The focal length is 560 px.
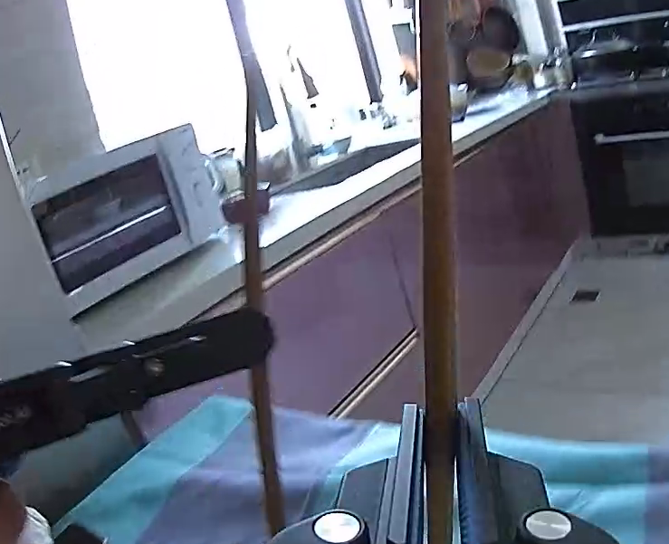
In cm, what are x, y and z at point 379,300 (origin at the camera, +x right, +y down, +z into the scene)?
(10.1, 6.5, 124.3)

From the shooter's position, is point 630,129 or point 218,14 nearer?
point 218,14

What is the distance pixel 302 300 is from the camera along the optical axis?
1048 mm

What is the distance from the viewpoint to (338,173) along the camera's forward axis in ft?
5.724

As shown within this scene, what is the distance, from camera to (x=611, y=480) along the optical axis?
33.6 cm

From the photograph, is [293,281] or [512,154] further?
[512,154]

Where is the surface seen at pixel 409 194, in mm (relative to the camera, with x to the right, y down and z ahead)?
(182, -191, 1344)

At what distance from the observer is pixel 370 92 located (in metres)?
2.408

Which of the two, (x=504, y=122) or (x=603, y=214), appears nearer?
(x=504, y=122)

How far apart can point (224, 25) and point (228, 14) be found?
0.154 feet

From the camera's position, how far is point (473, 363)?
1.620 meters

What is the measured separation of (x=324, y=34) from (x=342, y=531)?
2336 mm

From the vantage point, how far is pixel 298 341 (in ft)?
3.391

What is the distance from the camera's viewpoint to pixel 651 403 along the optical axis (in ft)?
4.491

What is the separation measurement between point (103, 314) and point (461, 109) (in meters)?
1.586

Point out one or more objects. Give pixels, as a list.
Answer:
- patterned chopstick [436,247]

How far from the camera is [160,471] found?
53.4cm

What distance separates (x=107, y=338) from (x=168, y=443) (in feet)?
0.792
